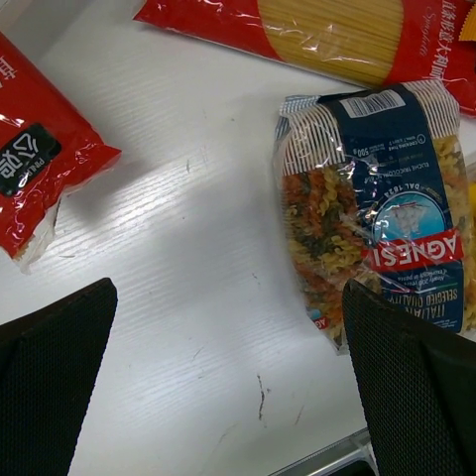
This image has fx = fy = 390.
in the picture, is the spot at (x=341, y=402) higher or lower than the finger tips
lower
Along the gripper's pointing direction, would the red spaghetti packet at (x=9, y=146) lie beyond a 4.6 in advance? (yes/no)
no
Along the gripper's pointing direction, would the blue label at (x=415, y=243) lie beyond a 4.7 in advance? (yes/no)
no
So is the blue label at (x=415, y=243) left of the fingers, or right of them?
right
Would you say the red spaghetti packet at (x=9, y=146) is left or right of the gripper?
left
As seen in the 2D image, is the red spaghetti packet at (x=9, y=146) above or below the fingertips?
above
